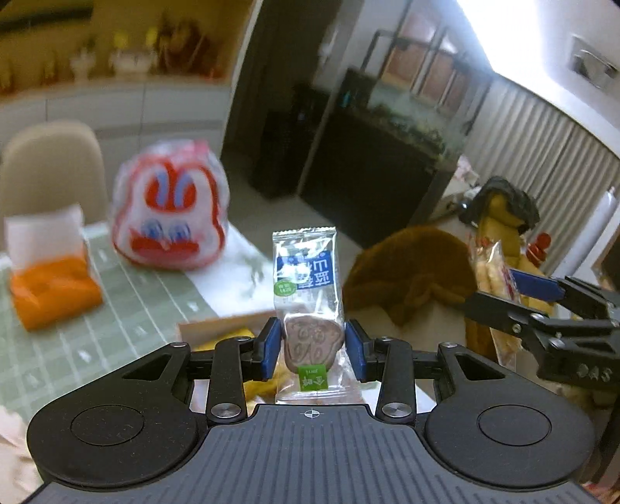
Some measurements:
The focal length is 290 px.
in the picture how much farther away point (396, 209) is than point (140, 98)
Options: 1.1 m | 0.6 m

1.1 m

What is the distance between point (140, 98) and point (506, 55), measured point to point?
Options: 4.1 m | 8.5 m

4.1 m

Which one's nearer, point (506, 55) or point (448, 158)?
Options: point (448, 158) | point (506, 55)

point (448, 158)

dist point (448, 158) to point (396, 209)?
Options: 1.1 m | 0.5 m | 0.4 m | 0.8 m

0.5 m

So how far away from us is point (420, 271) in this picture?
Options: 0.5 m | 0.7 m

0.7 m

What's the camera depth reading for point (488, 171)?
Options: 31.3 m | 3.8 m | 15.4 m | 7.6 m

3.8 m

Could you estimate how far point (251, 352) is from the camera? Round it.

0.1 m.

